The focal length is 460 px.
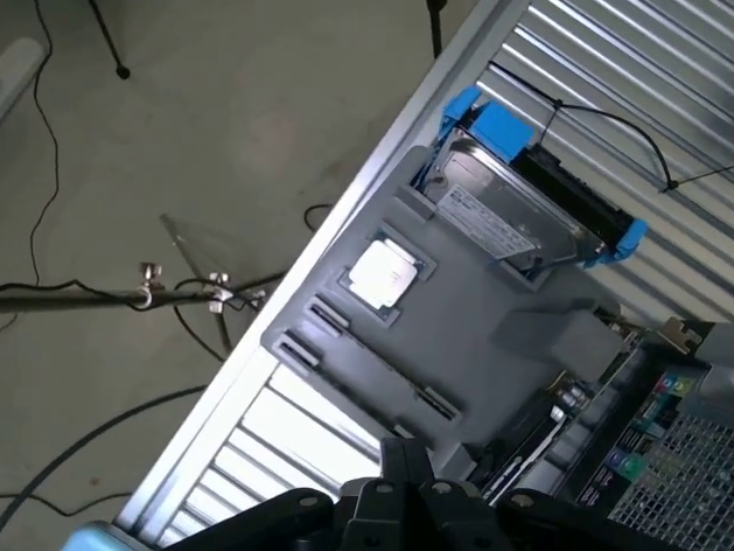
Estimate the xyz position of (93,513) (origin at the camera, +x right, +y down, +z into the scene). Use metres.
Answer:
(-0.722, 0.628, 1.192)

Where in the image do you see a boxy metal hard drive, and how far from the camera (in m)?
[508, 217], 0.265 m

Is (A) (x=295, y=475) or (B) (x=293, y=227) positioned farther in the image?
(B) (x=293, y=227)

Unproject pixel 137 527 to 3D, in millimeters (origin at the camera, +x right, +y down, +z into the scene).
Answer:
(-185, 202, 363)

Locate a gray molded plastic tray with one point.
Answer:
[462,335]

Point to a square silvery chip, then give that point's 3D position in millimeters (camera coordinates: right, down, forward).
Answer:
(384, 273), at (13, -1, 355)

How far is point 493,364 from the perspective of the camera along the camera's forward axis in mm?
365

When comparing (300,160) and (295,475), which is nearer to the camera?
(295,475)

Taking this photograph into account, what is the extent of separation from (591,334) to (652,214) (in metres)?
0.214

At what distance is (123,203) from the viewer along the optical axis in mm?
1235

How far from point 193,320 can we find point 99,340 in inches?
10.12

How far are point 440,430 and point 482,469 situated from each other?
54mm

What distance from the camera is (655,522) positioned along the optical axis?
0.277 meters

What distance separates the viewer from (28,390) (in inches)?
47.50

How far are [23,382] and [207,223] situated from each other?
2.120 feet

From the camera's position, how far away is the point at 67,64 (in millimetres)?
1269

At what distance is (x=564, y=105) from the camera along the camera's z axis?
38.4 cm

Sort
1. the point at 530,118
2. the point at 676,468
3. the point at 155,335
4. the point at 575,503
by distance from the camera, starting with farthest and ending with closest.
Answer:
the point at 155,335, the point at 530,118, the point at 575,503, the point at 676,468

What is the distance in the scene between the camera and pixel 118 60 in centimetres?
125.3

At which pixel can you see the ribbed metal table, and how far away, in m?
[287,452], 0.369 m

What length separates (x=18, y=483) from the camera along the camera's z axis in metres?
1.193

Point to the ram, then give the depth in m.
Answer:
[382, 358], 0.364 m
